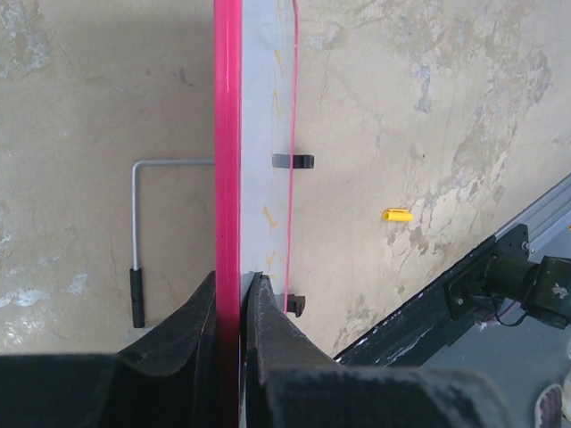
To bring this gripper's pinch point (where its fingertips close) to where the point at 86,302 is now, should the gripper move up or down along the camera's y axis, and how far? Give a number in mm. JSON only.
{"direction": "down", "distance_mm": 49}

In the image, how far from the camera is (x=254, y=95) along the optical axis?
120 mm

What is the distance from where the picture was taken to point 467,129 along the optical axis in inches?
21.05

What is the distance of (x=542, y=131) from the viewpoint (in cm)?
63.8

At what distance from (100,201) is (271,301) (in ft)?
0.79

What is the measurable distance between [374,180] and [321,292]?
14.5cm

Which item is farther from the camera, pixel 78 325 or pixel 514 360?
pixel 514 360

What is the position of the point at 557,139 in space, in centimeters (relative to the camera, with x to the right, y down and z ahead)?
(45.1, -12.4, 66.9)

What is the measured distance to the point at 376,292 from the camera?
0.51m

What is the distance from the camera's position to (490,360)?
2.269ft

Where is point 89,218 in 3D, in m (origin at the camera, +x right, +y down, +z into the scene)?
(-0.158, 0.003, 0.297)

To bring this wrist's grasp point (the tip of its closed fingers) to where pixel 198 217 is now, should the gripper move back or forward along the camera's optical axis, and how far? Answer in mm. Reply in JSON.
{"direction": "forward", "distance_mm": 201}

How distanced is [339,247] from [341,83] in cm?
18.2

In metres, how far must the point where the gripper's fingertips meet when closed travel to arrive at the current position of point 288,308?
0.28

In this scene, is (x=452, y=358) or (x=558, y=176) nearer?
(x=452, y=358)

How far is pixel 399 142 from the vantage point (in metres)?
0.47

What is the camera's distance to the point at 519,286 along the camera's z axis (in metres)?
0.56

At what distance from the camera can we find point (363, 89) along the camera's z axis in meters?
0.42

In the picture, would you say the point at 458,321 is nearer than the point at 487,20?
No

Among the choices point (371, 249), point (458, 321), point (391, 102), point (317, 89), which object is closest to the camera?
point (317, 89)

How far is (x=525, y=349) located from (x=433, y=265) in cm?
36.5

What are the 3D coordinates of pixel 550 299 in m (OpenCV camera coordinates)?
(0.339, 0.109, 0.511)

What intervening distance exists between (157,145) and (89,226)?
0.09 m

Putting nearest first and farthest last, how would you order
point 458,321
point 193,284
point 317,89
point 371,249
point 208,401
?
point 208,401 < point 193,284 < point 317,89 < point 371,249 < point 458,321

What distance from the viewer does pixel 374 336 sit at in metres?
0.52

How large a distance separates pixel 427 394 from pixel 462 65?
0.55 m

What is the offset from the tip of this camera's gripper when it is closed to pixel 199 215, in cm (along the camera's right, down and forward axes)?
(-6.1, -2.4, 20.1)
